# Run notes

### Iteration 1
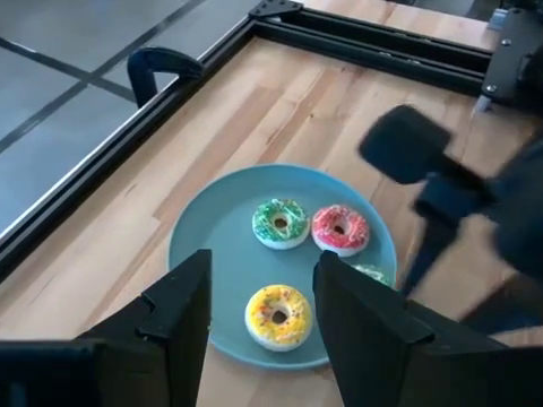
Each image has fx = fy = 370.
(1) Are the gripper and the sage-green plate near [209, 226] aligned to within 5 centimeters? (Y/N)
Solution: N

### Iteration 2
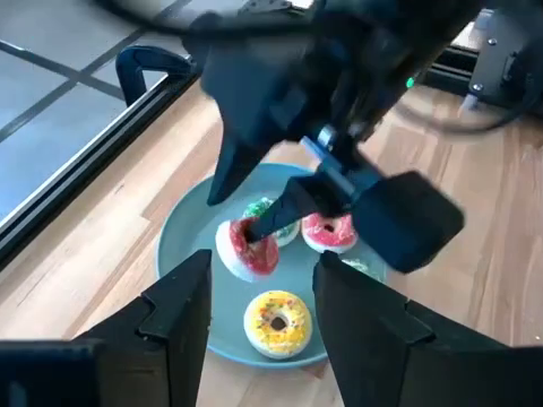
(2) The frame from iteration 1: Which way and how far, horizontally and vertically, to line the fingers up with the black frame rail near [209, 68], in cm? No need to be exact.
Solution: left 5 centimeters; up 6 centimeters
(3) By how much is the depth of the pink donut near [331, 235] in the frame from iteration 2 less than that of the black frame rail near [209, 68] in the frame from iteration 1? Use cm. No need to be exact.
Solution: 18 centimeters
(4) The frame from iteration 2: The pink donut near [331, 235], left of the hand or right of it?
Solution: right
